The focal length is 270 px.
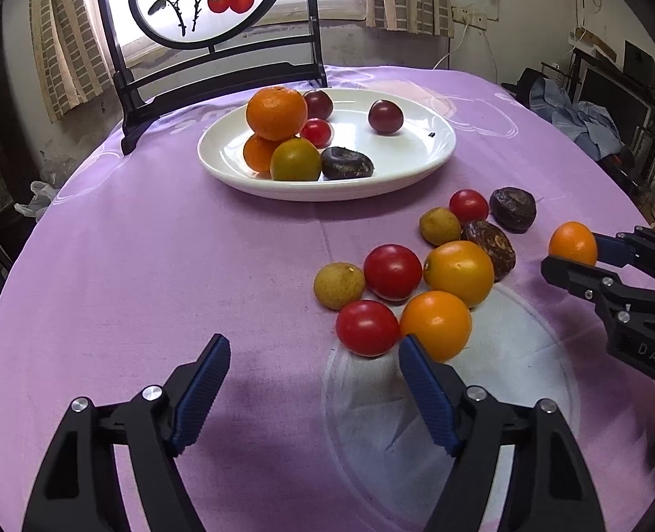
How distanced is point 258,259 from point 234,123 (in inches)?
7.97

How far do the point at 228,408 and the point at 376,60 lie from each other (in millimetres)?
1183

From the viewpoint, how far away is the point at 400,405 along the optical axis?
117 mm

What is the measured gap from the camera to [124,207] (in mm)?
224

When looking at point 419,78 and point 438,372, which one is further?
point 419,78

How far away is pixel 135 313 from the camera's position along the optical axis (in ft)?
0.492

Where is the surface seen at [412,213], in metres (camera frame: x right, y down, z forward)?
(0.064, -0.040, 0.198)

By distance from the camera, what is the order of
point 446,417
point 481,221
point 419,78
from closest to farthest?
1. point 446,417
2. point 481,221
3. point 419,78

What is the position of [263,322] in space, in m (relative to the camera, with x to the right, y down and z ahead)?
(-0.035, 0.032, 0.148)

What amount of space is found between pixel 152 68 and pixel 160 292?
1.082 meters

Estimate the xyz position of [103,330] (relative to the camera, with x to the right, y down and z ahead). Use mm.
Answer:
(-156, 45, 140)

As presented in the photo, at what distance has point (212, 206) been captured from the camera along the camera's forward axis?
214 mm

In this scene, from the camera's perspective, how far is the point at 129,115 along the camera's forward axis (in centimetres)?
32.7

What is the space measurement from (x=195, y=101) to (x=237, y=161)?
10.16 inches

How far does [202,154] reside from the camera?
0.691 ft

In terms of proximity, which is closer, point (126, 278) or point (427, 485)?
point (427, 485)

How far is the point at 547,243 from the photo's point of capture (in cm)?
17.7

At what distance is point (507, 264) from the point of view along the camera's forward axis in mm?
147

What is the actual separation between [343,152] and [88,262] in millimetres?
246

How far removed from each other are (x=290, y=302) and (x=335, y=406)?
64mm

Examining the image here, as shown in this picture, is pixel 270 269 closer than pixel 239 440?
No

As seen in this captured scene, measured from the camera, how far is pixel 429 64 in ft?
2.814

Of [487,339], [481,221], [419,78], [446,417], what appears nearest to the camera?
[446,417]
